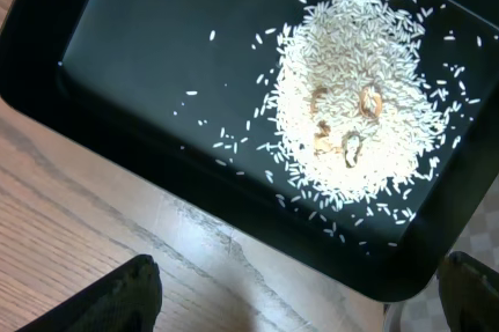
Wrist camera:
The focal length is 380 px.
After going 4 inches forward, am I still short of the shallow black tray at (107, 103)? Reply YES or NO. YES
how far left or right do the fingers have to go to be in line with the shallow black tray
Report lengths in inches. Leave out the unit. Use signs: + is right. -4.8
